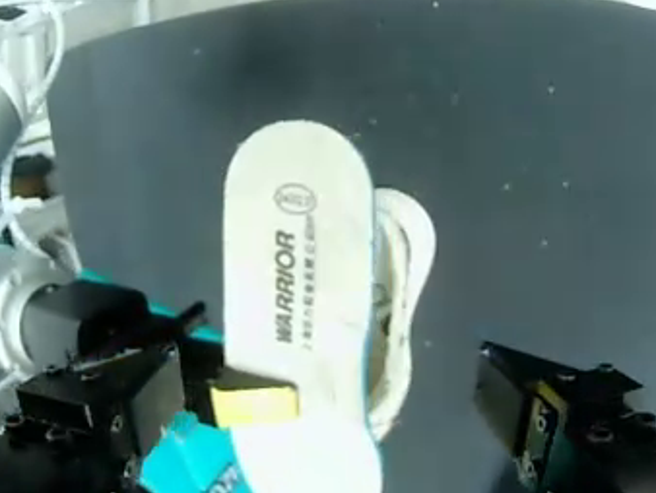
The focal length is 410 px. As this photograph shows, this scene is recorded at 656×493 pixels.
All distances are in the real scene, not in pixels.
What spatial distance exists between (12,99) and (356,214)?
28.4cm

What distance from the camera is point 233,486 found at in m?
0.457

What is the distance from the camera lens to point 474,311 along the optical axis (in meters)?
0.328

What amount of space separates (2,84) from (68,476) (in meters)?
0.304

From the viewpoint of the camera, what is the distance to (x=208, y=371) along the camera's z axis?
0.190 m

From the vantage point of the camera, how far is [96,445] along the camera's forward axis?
64 millimetres

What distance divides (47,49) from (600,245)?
2.279m

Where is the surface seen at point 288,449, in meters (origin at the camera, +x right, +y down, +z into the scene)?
(-0.021, 0.109, 0.201)

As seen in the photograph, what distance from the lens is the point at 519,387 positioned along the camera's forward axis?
0.283 ft

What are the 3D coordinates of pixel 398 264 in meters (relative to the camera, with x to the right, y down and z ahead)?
(0.050, 0.013, 0.287)

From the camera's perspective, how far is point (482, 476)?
16.10 inches

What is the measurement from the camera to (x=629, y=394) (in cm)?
6.5

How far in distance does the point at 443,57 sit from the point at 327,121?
107 millimetres

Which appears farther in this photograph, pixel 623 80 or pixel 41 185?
pixel 41 185

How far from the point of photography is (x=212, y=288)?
1.557 ft

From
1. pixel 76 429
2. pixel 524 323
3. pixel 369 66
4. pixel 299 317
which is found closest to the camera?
pixel 76 429

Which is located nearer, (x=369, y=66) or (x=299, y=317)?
(x=299, y=317)

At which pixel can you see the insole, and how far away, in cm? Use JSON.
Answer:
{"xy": [297, 295], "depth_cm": 17.1}
